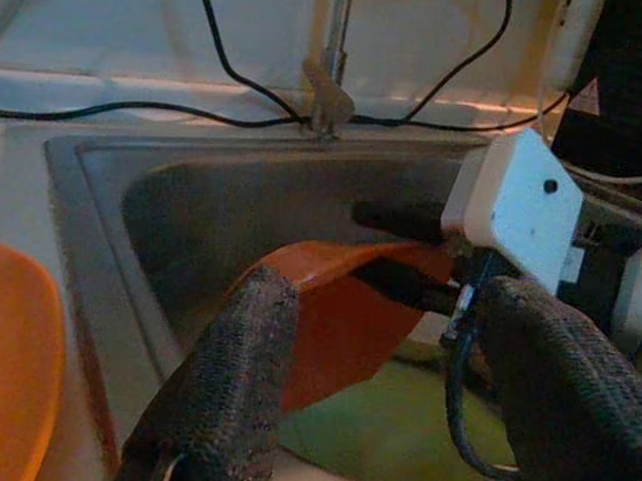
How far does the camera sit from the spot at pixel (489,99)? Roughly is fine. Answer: About 72 centimetres.
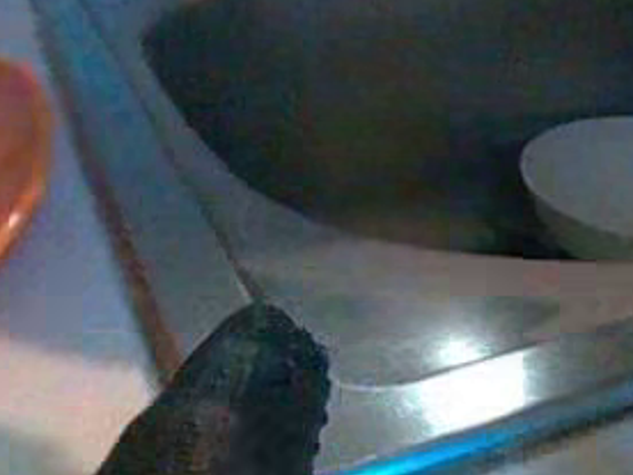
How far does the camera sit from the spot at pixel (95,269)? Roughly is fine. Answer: About 22 centimetres.
